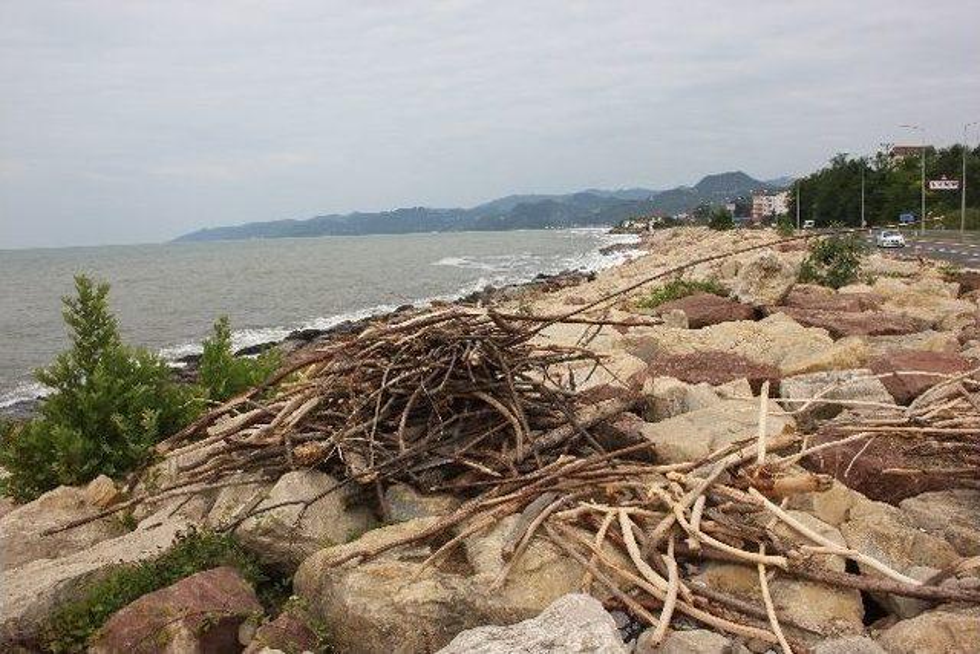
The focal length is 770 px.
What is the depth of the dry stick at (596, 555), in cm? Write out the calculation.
Endpoints: (608, 512), (587, 592)
True size ≈ 38.8 cm
Size in pixels = √((608 - 587)² + (592 - 512)²) = 83 px
Distance = focal length · true size / size in pixels = 770 · 38.8 / 83 = 360.0 cm
